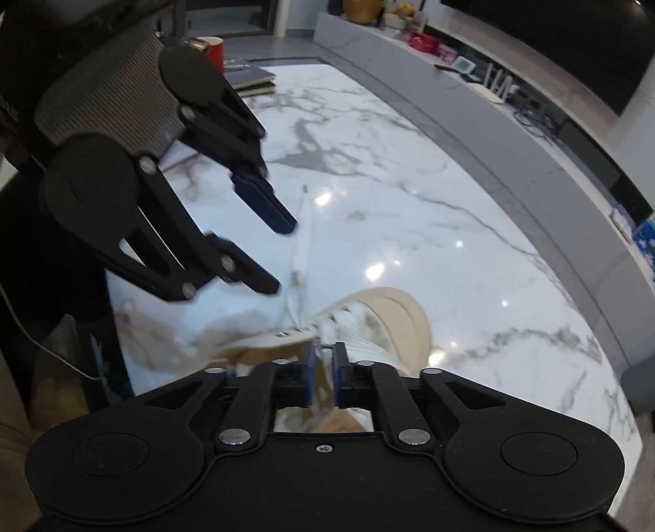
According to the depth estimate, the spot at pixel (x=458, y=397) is 0.080 m from the camera.
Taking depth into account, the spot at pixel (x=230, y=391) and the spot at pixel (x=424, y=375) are 0.062 m apart.
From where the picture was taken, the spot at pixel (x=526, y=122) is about 1.147 m away.
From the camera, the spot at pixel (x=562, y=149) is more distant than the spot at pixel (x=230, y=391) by 1.041 m.
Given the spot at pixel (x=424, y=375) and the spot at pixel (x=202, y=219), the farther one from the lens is the spot at pixel (x=202, y=219).
